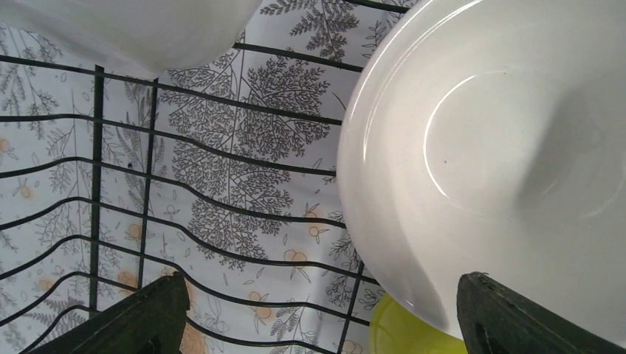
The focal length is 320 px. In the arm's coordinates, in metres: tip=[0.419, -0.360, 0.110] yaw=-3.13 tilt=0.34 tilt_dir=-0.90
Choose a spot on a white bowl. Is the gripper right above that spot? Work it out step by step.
White bowl: at (481, 169)
Where the gripper would land: (355, 207)
Error right in the image ≈ 0.058 m
Error up in the image ≈ 0.028 m
Image right, in the arm's axes = (cos(yaw), sin(yaw)) = (cos(-3.13), sin(-3.13)) = (-1.000, -0.012)
Image up, in the arm's axes = (-sin(yaw), cos(yaw)) = (0.012, -1.000)
Move = error right · image right + error up · image up = 0.058 · (-1.000, -0.012) + 0.028 · (0.012, -1.000) = (-0.058, -0.029) m
Goal = tip + move = (0.419, -0.360) + (-0.058, -0.029) = (0.361, -0.389) m
Length of the move = √((-0.058)² + (-0.029)²) = 0.065 m
Lined up (within 0.02 m)? 0.065 ≥ 0.02, so no
